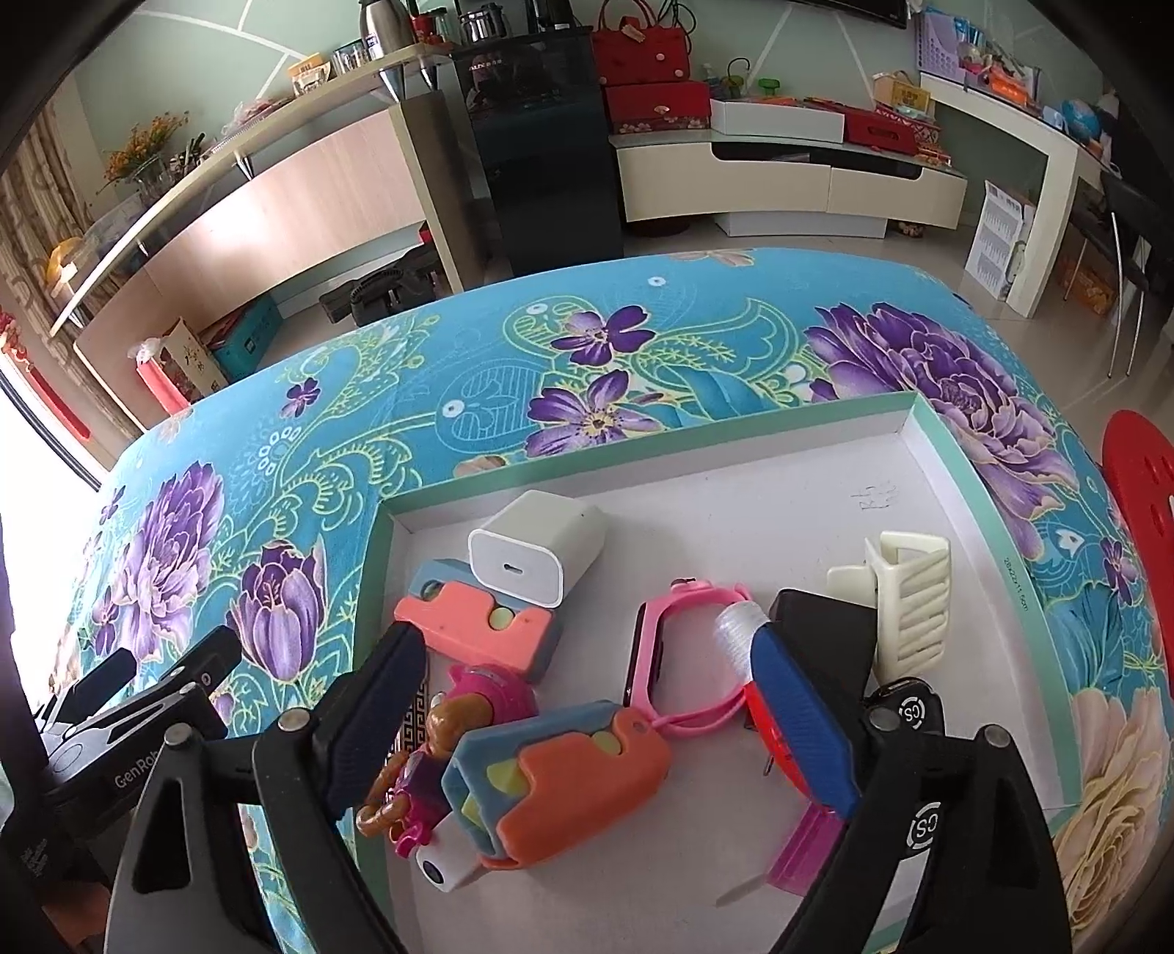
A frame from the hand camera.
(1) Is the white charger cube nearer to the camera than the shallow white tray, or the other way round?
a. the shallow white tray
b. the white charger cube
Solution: b. the white charger cube
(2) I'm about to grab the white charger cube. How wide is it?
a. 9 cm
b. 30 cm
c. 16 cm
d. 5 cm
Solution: d. 5 cm
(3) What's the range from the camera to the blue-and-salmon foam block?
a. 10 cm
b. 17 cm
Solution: b. 17 cm
